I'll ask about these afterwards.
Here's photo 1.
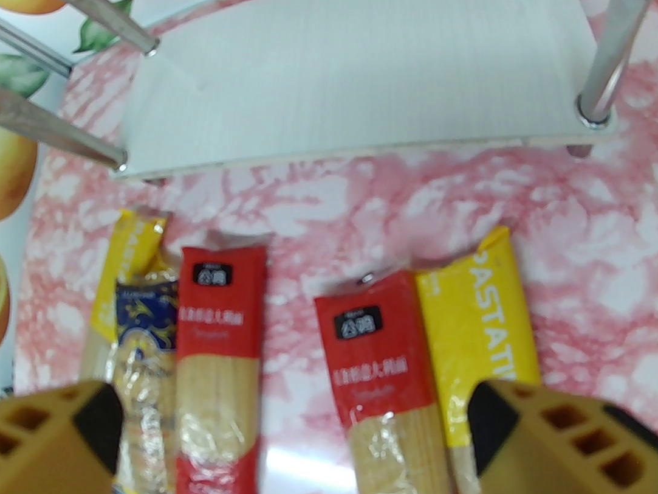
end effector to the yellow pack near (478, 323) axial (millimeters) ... 138
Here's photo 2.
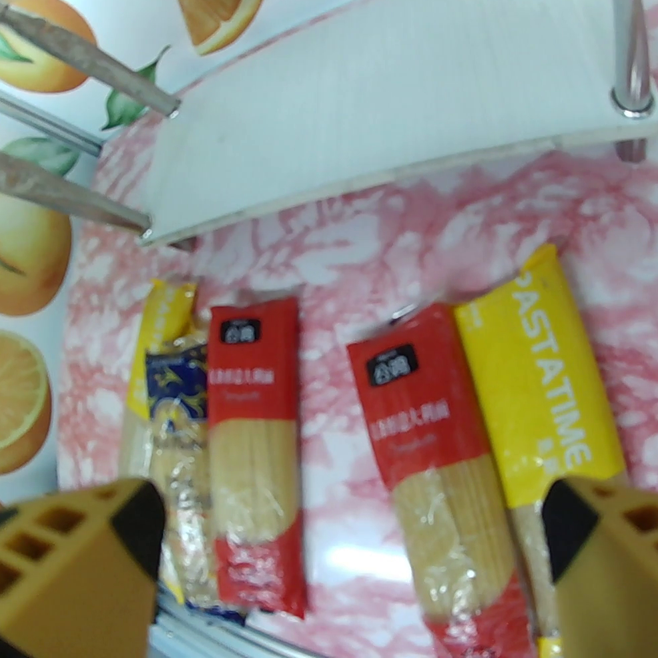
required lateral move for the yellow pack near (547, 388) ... right
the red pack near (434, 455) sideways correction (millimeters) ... 48 to the right
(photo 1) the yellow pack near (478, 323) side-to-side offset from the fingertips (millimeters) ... 127 to the right
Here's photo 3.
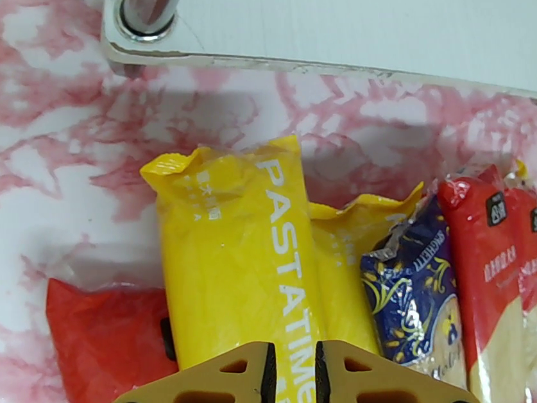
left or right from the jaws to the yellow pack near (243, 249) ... left
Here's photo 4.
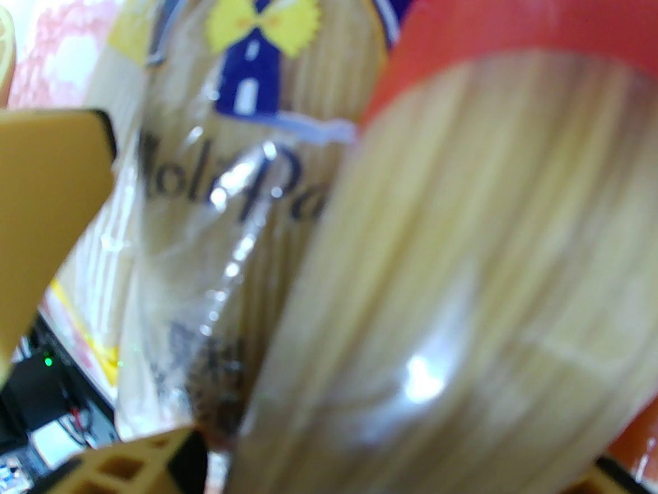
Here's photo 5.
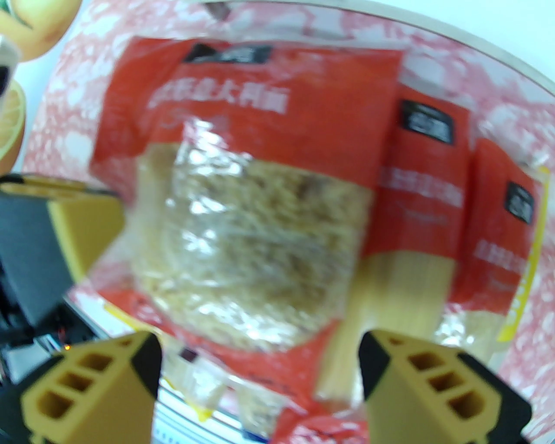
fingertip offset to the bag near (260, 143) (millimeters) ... 2 to the left, then 51 up, then 75 forward
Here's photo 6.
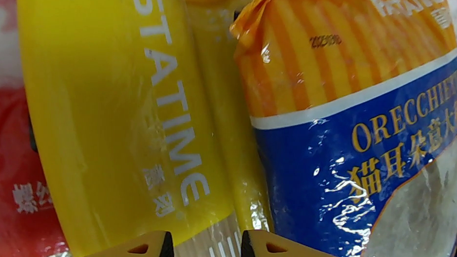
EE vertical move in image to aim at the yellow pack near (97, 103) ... up
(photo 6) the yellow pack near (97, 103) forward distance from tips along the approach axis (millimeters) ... 45
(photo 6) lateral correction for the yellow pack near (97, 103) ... left
